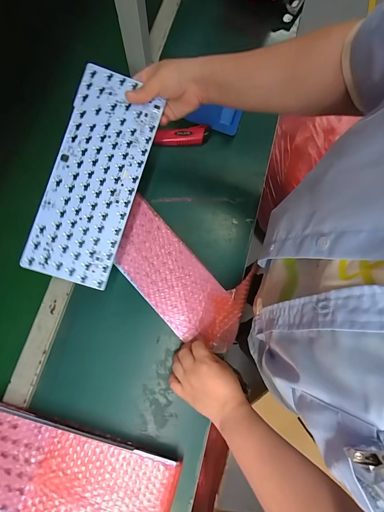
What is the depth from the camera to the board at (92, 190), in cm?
37.2
